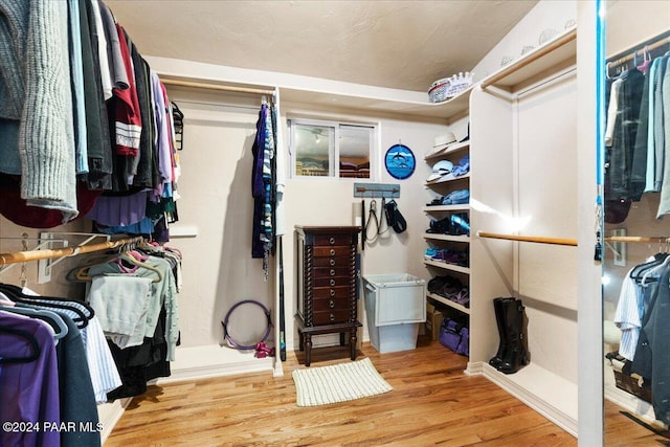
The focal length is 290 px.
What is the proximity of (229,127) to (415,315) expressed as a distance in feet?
7.52

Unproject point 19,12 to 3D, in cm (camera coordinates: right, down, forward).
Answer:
(-68, -46, 62)

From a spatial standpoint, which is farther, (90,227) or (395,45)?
(395,45)

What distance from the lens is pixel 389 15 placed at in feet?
6.81

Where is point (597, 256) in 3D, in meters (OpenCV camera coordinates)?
(0.97, 0.12, 1.07)

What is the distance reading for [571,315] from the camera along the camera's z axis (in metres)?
1.96

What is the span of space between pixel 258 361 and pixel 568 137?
2771mm

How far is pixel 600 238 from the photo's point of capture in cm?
106

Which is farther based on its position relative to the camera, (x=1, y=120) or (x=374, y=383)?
(x=374, y=383)

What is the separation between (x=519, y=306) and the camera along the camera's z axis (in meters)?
2.21

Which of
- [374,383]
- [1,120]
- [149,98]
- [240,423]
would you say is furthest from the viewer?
[374,383]

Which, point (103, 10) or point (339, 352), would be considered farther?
point (339, 352)

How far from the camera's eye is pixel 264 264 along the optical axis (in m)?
2.28

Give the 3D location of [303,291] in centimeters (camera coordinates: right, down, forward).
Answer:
(-26, 56, 236)

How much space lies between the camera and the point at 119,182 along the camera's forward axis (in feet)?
3.68

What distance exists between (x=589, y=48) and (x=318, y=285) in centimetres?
198

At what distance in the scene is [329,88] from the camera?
2.62m

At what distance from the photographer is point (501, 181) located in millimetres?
2293

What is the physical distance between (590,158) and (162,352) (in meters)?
2.24

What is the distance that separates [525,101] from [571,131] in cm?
46

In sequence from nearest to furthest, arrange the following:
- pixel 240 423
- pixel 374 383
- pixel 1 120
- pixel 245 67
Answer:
pixel 1 120 → pixel 240 423 → pixel 374 383 → pixel 245 67

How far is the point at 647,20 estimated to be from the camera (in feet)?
3.96

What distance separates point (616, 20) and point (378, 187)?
1.87 meters
